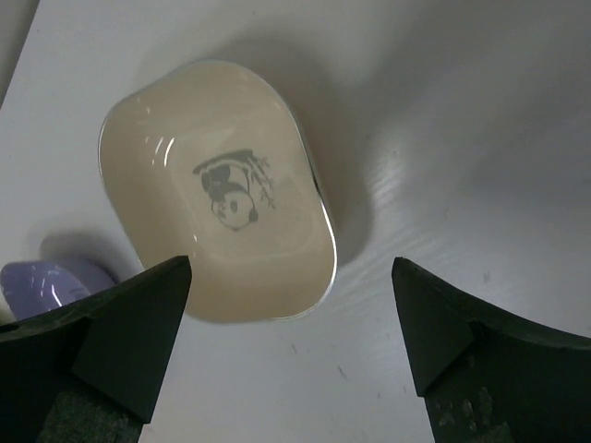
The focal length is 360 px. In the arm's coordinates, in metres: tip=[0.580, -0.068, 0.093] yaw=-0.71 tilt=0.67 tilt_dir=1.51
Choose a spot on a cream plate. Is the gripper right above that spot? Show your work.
Cream plate: pixel (208, 177)
Going straight down, the gripper lands at: (346, 214)
Gap right in the picture ≈ -0.095 m
Gap up in the picture ≈ 0.012 m
Picture right, in the arm's axes = (cos(yaw), sin(yaw)) = (cos(-0.71), sin(-0.71)) = (0.758, -0.652)
Picture up, in the arm's axes = (-sin(yaw), cos(yaw)) = (0.652, 0.758)
Move = gap right × picture right + gap up × picture up = -0.095 × (0.758, -0.652) + 0.012 × (0.652, 0.758) = (-0.064, 0.071) m
Goal = tip + move = (0.580, -0.068) + (-0.064, 0.071) = (0.516, 0.003) m
Distance to move = √((-0.064)² + 0.071²) = 0.096 m
Lined up (within 0.02 m)? 0.096 ≥ 0.02, so no
